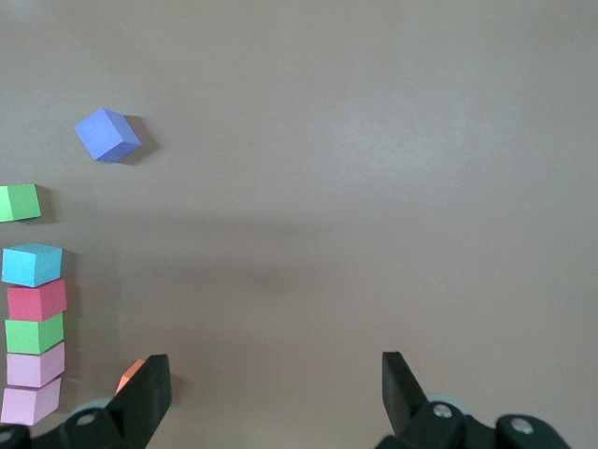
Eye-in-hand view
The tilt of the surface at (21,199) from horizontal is 88 degrees.
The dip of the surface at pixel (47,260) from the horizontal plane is 89 degrees.
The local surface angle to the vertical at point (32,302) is 86 degrees.
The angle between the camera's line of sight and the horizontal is 81 degrees.
